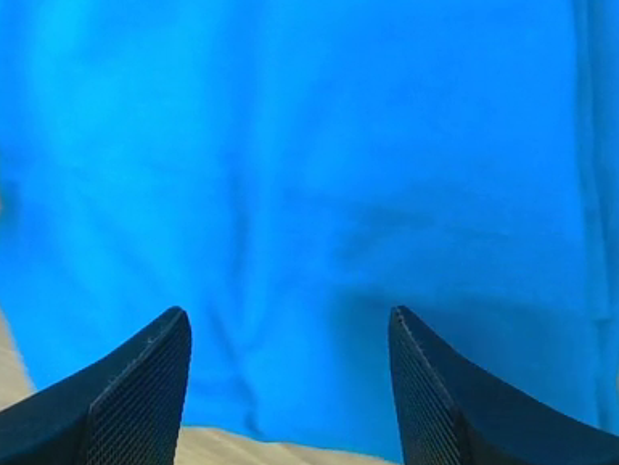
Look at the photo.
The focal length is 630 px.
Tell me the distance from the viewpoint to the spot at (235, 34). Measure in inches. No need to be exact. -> Maybe 7 inches.
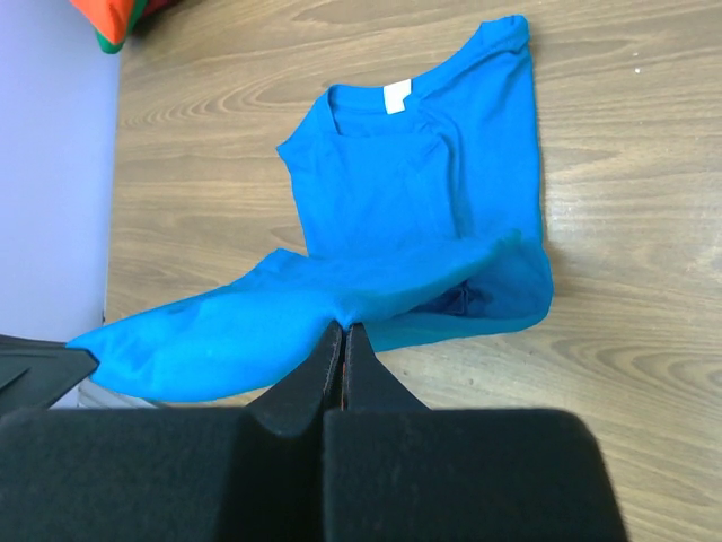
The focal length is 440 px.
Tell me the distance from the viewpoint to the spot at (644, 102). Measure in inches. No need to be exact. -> Maybe 11 inches.
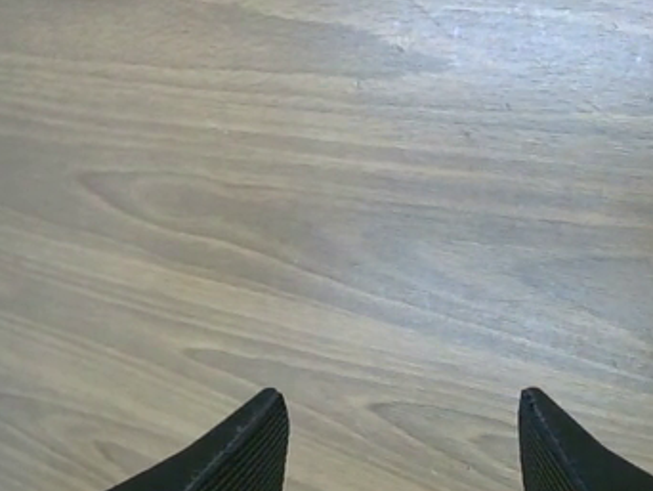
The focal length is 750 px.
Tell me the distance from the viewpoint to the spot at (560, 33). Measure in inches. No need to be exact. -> Maybe 9 inches.
